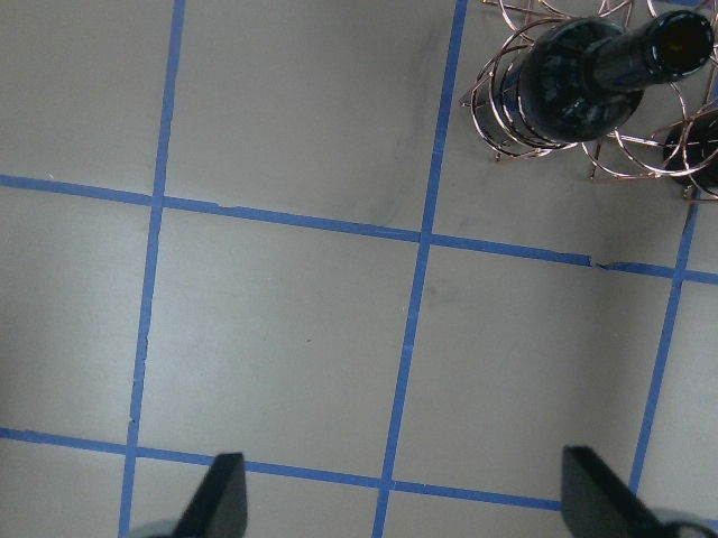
* **sideways and up-down end effector shift to the wine at (574, 86):** right by 4.2 inches, then up by 5.8 inches
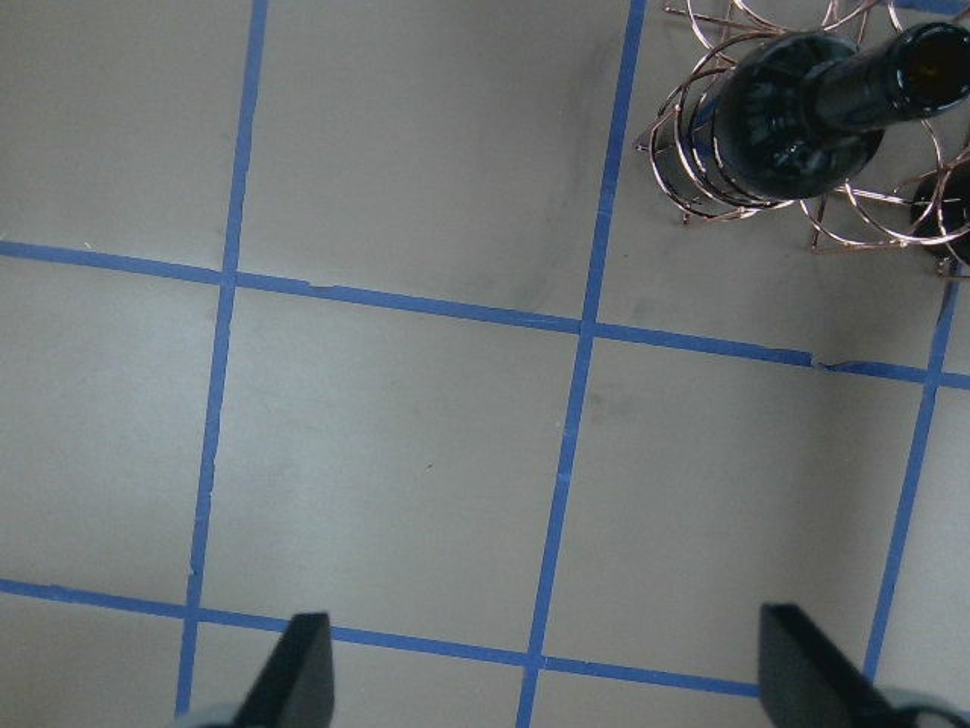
* **sideways and up-down end effector shift to the wine at (793, 122):** right by 4.5 inches, then up by 5.7 inches
